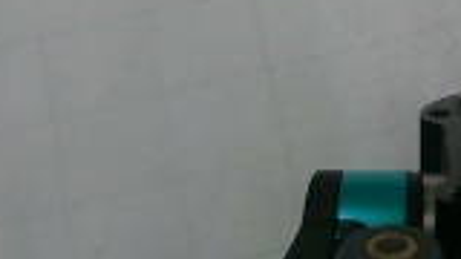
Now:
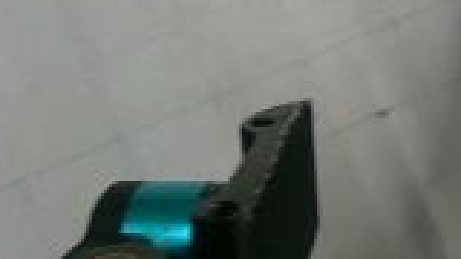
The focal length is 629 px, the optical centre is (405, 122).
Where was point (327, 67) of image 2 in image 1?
out of view
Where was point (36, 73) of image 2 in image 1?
[232, 153]
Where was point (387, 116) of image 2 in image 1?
out of view
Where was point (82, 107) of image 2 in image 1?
[275, 200]
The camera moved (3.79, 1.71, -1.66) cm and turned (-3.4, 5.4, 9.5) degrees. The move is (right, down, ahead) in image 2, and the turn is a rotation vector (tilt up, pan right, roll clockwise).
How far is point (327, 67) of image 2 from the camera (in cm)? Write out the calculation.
Match in image 1: out of view, so can't triangulate
Depth ≈ 14.9 cm
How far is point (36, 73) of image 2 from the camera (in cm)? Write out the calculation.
Match in image 1: (232, 153)
Lens distortion: small
Without the rotation = (232, 153) rotated by (3.4, -5.4, -9.5) degrees = (172, 150)
Parallax in x = 172 − 36 = 136 px
Pixels from centre = 172 − 405 = -233 px
Depth = (focal length × move right − pixels from centre × move ahead) ÷ parallax = (629 × 3.79 − (-233) × (-1.66)) ÷ 136 = (2383.91 − 386.78) ÷ 136 = 1997.13 ÷ 136 = 14.7 cm
